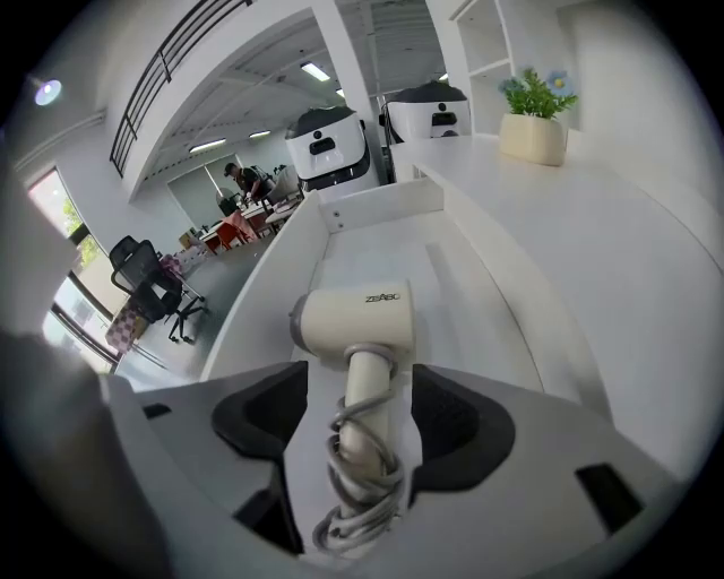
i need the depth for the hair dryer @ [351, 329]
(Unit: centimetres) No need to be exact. around 14 cm
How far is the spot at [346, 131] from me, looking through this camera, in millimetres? around 867 mm
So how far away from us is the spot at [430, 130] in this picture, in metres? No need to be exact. around 0.78 m
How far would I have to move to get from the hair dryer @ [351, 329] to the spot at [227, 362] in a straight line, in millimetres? around 110 mm
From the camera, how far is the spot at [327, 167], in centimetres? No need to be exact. around 100 cm
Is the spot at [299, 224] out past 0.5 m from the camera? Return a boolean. false
